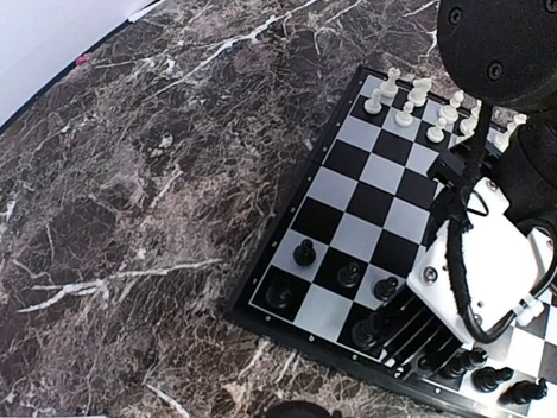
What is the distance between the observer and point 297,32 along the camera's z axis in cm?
44.3

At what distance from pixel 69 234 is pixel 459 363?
309mm

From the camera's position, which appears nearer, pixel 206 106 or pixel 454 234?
pixel 454 234

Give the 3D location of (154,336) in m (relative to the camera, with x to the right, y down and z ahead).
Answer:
(-0.088, 0.090, 0.271)

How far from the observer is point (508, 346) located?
0.845ft

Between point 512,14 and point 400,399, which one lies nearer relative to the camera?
point 512,14

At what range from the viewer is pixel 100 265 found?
0.966 feet

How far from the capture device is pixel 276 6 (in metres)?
0.469

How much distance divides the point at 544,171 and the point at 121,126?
34.4 cm

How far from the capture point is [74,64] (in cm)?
42.1

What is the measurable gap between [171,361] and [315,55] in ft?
1.102

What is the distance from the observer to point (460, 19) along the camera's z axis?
0.115 m

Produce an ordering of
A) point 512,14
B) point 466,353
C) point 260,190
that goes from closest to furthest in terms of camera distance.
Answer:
1. point 512,14
2. point 466,353
3. point 260,190

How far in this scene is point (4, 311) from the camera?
269 millimetres

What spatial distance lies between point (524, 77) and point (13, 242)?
1.194ft

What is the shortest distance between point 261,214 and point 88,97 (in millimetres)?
226

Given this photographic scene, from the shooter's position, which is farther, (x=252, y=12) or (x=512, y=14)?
(x=252, y=12)

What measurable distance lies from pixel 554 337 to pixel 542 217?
16.8 centimetres

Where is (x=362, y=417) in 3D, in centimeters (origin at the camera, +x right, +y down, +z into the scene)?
(5.7, 14.1, 24.9)

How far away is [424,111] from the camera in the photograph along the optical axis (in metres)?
0.367

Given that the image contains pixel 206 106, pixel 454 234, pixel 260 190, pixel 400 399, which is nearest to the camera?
pixel 454 234

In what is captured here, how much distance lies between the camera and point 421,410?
0.251m

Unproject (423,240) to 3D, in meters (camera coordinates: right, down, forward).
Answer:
(0.110, 0.024, 0.298)
